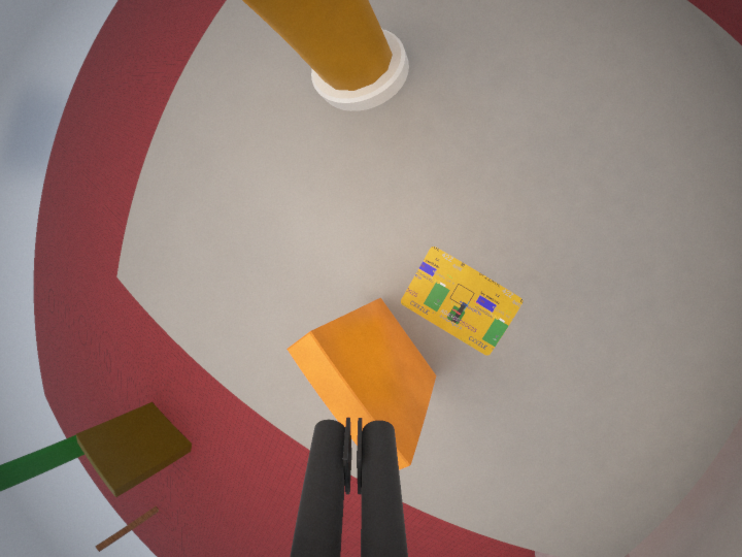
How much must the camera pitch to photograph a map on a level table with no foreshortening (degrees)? about 17 degrees
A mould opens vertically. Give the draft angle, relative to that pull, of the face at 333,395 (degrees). about 90 degrees
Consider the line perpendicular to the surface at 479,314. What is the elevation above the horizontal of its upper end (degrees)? about 90 degrees
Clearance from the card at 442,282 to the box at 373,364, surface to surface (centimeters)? about 1 cm
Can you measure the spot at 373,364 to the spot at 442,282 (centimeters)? about 10 cm
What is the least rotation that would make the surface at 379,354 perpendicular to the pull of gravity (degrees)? about 90 degrees
